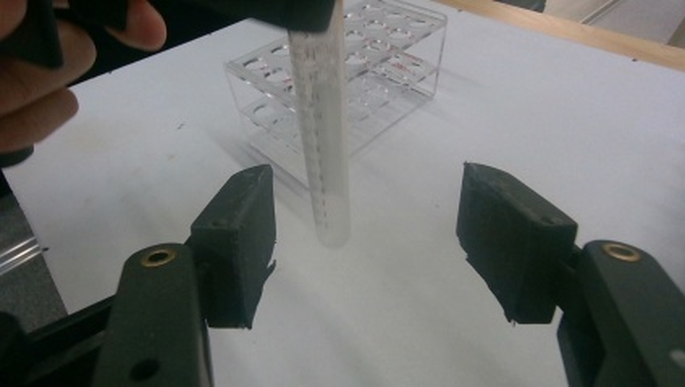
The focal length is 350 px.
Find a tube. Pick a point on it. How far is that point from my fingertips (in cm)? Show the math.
Where the fingertips would meet: pixel (369, 213), depth ~ 11.2 cm
Tube: pixel (323, 145), depth ~ 12.1 cm
Forward = object depth - fingertip depth = 12.1 - 11.2 = 0.9 cm
Right of the fingertips ~ -1.5 cm
Down from the fingertips ~ -2.3 cm
Distance = sqrt(forward**2 + right**2 + down**2) = sqrt(0.9**2 + (-1.5)**2 + (-2.3)**2) = 2.9 cm
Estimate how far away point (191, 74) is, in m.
0.374
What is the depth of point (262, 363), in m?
0.180
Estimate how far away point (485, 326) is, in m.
0.185
